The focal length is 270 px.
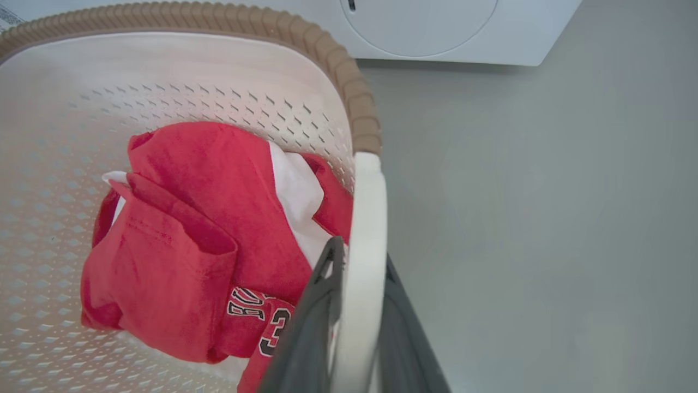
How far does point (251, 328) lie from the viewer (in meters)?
0.158
